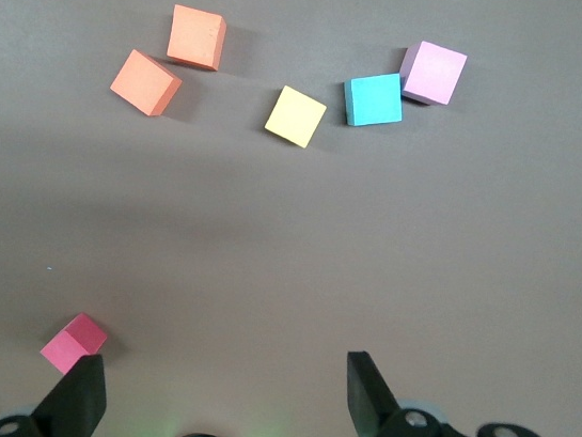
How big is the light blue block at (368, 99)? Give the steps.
Physical size ≈ 6.7 cm
Endpoints: (346, 102), (401, 97)
Size in the image = √((401 - 346)² + (102 - 97)²) = 55 px
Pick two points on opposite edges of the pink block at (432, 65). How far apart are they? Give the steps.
Physical size ≈ 6.8 cm
Endpoints: (420, 100), (439, 46)
Size in the image = √((439 - 420)² + (100 - 46)²) = 57 px
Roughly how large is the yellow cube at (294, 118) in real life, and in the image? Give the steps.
Physical size ≈ 5.9 cm
Endpoints: (285, 137), (306, 95)
Size in the image = √((306 - 285)² + (137 - 95)²) = 47 px
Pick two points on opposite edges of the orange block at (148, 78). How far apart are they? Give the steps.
Physical size ≈ 6.1 cm
Endpoints: (132, 104), (158, 64)
Size in the image = √((158 - 132)² + (104 - 64)²) = 48 px
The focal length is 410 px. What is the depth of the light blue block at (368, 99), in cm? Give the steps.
Depth = focal length · physical size / size in the image = 410 · 6.7 / 55 = 49.9 cm
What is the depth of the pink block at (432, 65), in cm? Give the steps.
Depth = focal length · physical size / size in the image = 410 · 6.8 / 57 = 48.9 cm
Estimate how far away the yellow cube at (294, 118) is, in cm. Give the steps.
Depth = focal length · physical size / size in the image = 410 · 5.9 / 47 = 51.5 cm
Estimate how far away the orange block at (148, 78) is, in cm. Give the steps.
Depth = focal length · physical size / size in the image = 410 · 6.1 / 48 = 52.1 cm
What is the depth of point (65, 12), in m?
0.57
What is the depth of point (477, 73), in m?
0.56
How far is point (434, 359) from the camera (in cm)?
65.8
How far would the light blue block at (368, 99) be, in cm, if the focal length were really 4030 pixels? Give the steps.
Depth = focal length · physical size / size in the image = 4030 · 6.7 / 55 = 490.9 cm
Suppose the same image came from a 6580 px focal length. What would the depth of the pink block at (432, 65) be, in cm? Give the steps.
Depth = focal length · physical size / size in the image = 6580 · 6.8 / 57 = 785.0 cm
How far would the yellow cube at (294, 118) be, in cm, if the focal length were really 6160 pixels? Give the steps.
Depth = focal length · physical size / size in the image = 6160 · 5.9 / 47 = 773.3 cm
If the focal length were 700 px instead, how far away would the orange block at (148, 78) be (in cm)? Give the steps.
Depth = focal length · physical size / size in the image = 700 · 6.1 / 48 = 89.0 cm
